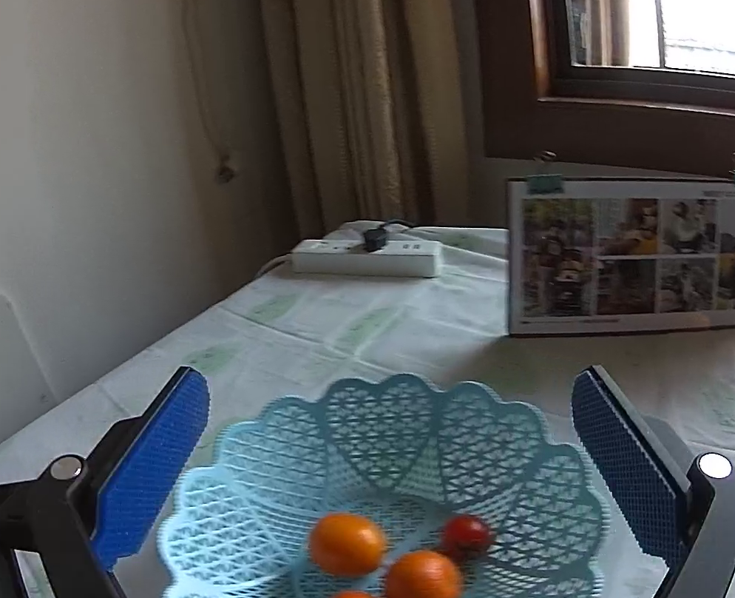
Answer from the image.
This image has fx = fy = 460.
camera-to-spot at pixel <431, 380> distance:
371 mm
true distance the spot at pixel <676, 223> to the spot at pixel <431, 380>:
268 mm
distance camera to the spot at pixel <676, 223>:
345 mm
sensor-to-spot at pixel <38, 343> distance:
582 mm
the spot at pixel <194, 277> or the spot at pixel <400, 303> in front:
The spot at pixel <400, 303>
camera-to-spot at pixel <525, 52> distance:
710 mm
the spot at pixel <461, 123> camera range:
789 mm
